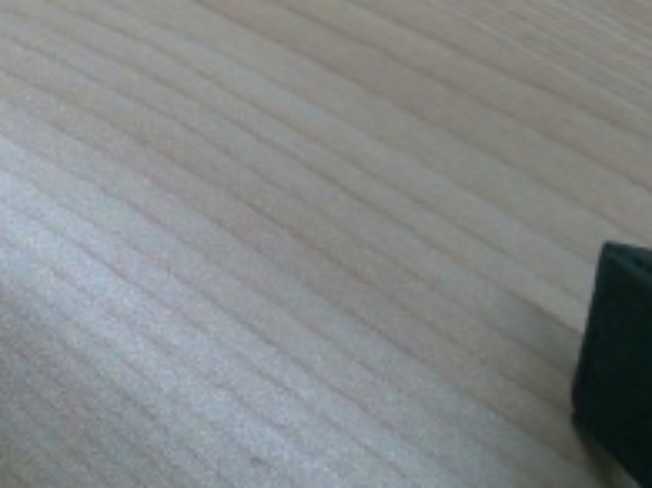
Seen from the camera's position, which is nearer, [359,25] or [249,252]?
[249,252]

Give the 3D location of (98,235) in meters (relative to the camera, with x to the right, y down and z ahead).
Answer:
(-0.034, -0.001, 0.106)

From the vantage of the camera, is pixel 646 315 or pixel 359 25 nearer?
pixel 646 315

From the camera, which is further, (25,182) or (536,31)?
(536,31)

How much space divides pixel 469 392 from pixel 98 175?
6.3cm

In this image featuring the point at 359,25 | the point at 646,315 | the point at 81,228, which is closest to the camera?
the point at 646,315

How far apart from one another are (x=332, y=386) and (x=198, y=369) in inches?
0.73

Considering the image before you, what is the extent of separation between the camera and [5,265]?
0.333ft

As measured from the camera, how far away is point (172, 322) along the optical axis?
0.10 meters

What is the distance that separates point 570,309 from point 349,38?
0.06 metres

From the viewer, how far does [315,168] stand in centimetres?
11.7

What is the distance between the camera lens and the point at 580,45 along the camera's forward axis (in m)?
0.14

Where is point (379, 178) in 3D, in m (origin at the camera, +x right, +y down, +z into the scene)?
(0.008, -0.010, 0.118)

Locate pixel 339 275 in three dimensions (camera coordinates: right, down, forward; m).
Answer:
(0.001, 0.005, 0.110)

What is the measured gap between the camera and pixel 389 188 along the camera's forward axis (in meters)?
0.12

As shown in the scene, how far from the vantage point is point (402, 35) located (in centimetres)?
13.2

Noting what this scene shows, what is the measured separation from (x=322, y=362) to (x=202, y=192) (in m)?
0.03

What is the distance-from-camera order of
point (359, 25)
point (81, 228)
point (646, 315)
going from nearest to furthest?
point (646, 315) → point (81, 228) → point (359, 25)

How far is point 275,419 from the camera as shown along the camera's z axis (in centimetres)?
9.9

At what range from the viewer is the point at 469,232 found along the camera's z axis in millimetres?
117

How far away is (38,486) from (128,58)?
2.80 inches

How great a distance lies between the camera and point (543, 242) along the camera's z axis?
0.12 metres
